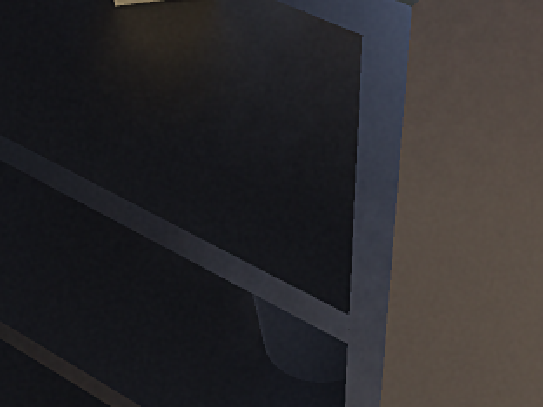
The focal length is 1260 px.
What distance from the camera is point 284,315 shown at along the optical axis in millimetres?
648

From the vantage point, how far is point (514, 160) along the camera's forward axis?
55.0 centimetres

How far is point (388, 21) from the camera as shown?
0.409m

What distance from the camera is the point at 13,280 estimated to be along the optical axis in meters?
0.747
